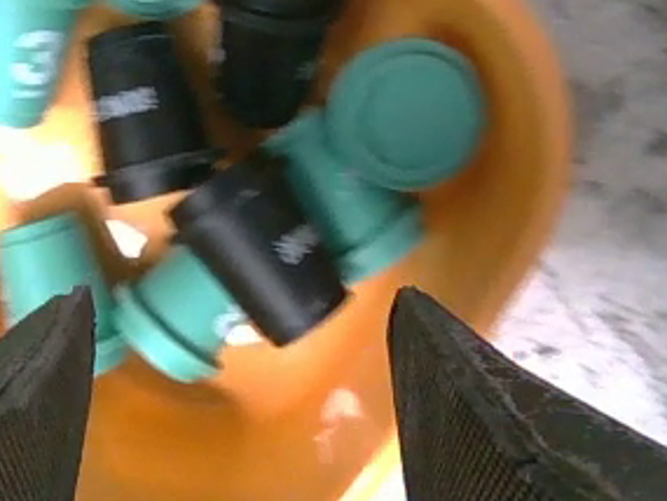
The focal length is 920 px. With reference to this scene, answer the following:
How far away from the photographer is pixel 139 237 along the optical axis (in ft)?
0.870

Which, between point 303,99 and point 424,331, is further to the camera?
point 303,99

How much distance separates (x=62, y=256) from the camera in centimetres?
24.1

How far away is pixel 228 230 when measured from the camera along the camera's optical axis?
0.217 metres

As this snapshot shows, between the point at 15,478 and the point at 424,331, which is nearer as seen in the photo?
the point at 15,478

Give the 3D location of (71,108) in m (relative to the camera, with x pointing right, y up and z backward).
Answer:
(-0.074, 0.040, -0.253)

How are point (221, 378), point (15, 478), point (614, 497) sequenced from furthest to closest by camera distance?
point (221, 378)
point (15, 478)
point (614, 497)

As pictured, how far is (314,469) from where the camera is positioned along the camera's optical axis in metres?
0.242

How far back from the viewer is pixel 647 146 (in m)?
0.270

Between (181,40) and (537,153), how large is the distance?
0.100 m

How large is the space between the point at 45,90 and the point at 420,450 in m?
0.153

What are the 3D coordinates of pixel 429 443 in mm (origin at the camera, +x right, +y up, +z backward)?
(12, -24, -116)

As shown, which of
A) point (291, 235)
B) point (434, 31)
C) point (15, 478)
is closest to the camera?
point (15, 478)

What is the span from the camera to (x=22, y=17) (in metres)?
0.215

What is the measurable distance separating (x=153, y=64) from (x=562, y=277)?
13.7cm

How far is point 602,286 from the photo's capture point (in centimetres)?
28.2

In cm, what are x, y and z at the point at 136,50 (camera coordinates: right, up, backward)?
(-4.9, 5.0, -22.5)

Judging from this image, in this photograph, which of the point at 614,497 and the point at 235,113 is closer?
the point at 614,497

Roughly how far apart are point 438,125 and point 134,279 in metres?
0.104

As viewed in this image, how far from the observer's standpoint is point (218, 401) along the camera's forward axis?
27.9 centimetres

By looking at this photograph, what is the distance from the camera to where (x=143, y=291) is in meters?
0.242

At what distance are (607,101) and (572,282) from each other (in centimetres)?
5.4

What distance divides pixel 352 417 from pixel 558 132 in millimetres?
91
